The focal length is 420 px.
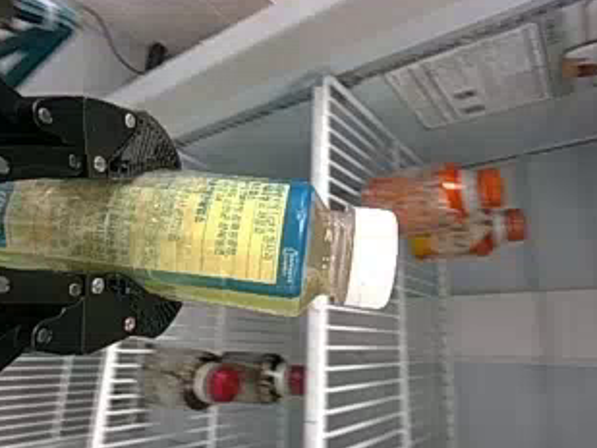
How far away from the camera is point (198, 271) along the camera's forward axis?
14.7cm

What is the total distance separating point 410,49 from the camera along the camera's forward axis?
0.389 meters

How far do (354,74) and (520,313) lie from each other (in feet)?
1.270

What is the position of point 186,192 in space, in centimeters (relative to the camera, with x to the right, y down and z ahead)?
(-4.0, -1.1, 15.1)

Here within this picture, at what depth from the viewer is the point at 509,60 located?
15.64 inches

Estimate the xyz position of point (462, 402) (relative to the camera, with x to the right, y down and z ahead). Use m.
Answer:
(0.231, 0.252, 0.581)

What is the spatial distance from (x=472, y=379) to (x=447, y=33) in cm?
45.8

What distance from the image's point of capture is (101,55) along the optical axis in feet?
4.555

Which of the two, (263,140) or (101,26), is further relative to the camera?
(101,26)

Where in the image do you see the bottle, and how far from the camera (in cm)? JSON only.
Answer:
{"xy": [227, 232], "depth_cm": 14.5}

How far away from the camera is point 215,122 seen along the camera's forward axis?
0.534 metres

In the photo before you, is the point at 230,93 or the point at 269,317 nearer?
the point at 230,93

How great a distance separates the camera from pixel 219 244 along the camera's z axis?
5.68 inches

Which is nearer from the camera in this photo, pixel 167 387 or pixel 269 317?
pixel 167 387

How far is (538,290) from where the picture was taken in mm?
557

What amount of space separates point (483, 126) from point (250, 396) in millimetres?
463

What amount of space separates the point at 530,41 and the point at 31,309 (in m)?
0.425

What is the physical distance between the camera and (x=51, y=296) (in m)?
0.121
